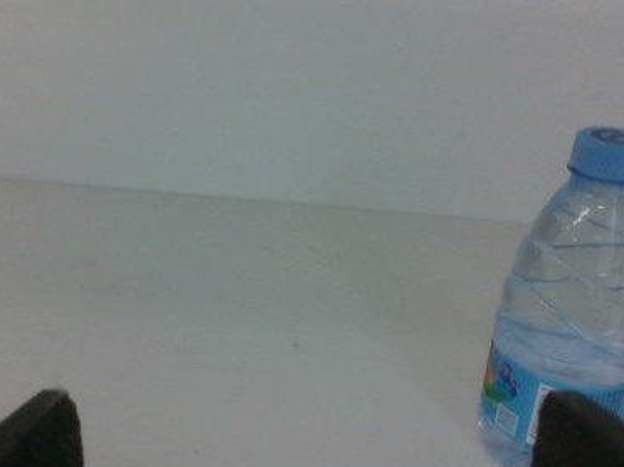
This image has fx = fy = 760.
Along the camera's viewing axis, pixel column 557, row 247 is 321 mm out.
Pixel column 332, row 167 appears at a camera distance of 638 mm.
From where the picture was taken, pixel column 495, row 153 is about 623 mm away.
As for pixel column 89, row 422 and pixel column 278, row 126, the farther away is pixel column 278, row 126.
